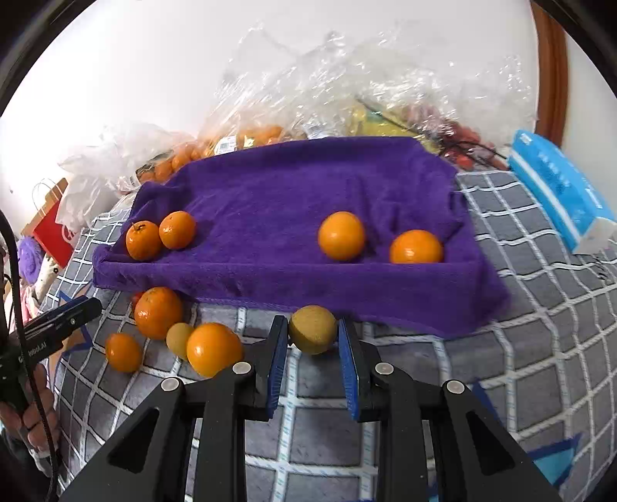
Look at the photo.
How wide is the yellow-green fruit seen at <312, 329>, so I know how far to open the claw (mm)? 23 mm
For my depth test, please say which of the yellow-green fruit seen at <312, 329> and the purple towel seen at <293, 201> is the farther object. The purple towel
